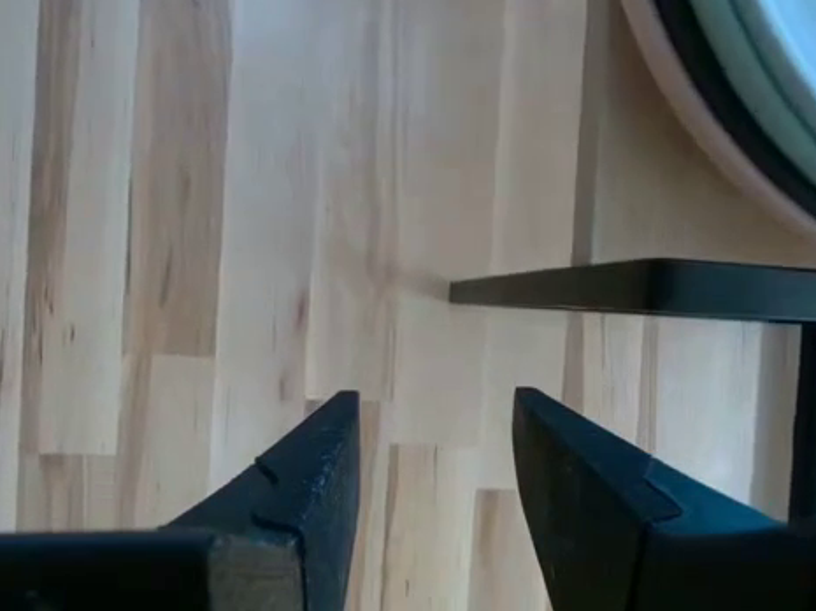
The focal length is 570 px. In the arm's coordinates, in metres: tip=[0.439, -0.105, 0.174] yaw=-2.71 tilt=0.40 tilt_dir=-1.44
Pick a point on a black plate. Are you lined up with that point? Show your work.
Black plate: at (732, 115)
Where the gripper would land: (361, 360)
Gap right in the image ~ 0.058 m
Gap up in the image ~ 0.060 m
Image right, in the arm's axes = (cos(yaw), sin(yaw)) = (cos(-2.71), sin(-2.71)) = (-0.908, -0.418)
Image up, in the arm's axes = (-sin(yaw), cos(yaw)) = (0.418, -0.908)
Move = gap right * image right + gap up * image up = 0.058 * (-0.908, -0.418) + 0.060 * (0.418, -0.908) = (-0.028, -0.079) m
Target = tip + move = (0.439, -0.105) + (-0.028, -0.079) = (0.411, -0.184) m
Length of the move = sqrt((-0.028)**2 + (-0.079)**2) = 0.084 m
Lined up (within 0.02 m)? 0.084 >= 0.02, so no
